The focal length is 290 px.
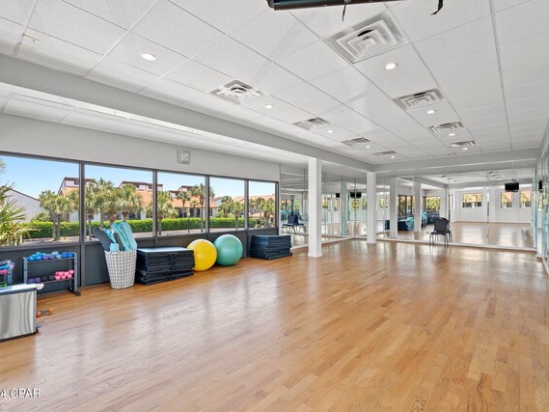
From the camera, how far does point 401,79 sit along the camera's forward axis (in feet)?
12.4

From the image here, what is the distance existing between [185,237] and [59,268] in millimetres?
2464

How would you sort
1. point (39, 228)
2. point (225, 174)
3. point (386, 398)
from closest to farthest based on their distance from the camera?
point (386, 398) → point (39, 228) → point (225, 174)

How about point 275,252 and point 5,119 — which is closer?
point 5,119

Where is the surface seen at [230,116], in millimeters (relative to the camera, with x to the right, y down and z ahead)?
(-809, -1647, 5247)

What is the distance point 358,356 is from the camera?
2665 mm

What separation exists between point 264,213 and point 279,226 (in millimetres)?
717

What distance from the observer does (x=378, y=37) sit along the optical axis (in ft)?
9.23

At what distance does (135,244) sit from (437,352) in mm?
5047

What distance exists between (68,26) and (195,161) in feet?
14.6

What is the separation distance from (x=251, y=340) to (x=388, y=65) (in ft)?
11.5

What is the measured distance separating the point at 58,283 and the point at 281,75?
502 centimetres

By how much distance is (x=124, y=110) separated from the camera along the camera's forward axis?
4097 mm

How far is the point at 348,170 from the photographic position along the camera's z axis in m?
11.2

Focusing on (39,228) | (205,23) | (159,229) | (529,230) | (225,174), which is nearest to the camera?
(205,23)

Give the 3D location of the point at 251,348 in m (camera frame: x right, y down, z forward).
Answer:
(-0.23, 1.42, 2.84)

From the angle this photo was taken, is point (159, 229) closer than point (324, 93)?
No

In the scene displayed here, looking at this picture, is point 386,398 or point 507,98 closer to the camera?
point 386,398

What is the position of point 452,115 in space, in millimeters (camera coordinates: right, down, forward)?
(3318, -1683, 5225)

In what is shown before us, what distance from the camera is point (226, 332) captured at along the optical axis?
3.23 m

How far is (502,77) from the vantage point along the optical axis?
12.1 ft

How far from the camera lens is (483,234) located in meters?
12.1

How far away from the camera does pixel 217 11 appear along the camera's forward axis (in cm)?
247
